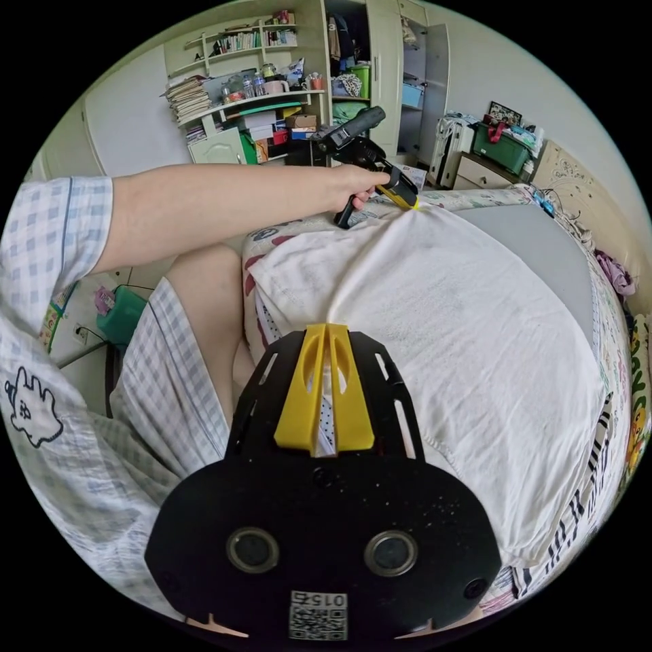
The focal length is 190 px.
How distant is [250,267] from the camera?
0.839ft

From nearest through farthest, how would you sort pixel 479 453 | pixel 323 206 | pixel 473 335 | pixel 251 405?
pixel 251 405, pixel 479 453, pixel 473 335, pixel 323 206

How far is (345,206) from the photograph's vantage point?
26.7 cm

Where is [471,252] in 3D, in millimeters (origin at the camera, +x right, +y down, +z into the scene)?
(253, -138, 260)

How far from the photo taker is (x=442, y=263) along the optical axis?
24.1 centimetres

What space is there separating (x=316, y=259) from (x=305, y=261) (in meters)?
0.016

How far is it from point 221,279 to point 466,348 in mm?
345

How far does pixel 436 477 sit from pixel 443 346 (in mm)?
166

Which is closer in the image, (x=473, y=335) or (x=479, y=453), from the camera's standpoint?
(x=479, y=453)

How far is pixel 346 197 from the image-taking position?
0.811ft

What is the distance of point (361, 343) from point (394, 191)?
1.071ft

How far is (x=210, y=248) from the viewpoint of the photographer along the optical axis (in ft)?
0.846

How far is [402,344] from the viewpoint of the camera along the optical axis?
186 millimetres

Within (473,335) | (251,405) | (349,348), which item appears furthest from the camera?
(473,335)

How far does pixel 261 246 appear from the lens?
0.278 meters

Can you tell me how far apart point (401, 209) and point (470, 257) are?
0.167 metres

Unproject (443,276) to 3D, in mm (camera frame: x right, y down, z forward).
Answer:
(162, -77, 231)

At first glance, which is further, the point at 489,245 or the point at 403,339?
the point at 489,245

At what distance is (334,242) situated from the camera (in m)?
0.268

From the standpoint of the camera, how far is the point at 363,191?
0.257 m

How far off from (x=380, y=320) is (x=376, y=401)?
142 mm

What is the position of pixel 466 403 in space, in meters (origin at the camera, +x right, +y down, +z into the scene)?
(0.136, 0.069, 0.148)

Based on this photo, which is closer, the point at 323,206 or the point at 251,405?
the point at 251,405
